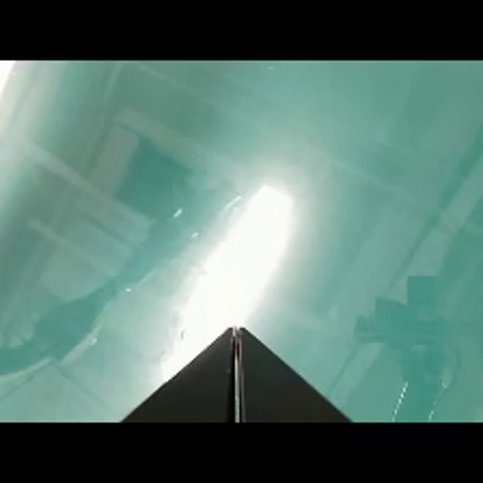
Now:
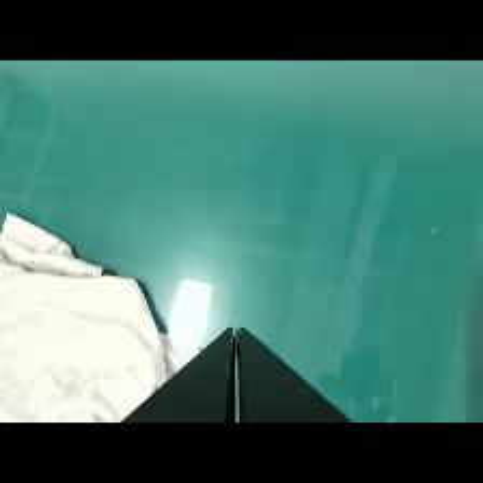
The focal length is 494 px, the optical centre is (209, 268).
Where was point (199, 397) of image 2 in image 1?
on the gripper
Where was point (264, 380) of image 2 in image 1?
on the gripper
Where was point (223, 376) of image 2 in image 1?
on the gripper
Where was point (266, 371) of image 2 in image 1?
on the gripper
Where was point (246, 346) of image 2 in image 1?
on the gripper
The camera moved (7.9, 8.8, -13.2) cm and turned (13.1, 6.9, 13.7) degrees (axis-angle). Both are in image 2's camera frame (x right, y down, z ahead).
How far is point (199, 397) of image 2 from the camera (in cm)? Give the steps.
In image 1: it moves with the camera, so can't triangulate
Estimated depth ≈ 11.4 cm
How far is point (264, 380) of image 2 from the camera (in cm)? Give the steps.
In image 1: it moves with the camera, so can't triangulate
Estimated depth ≈ 12.6 cm
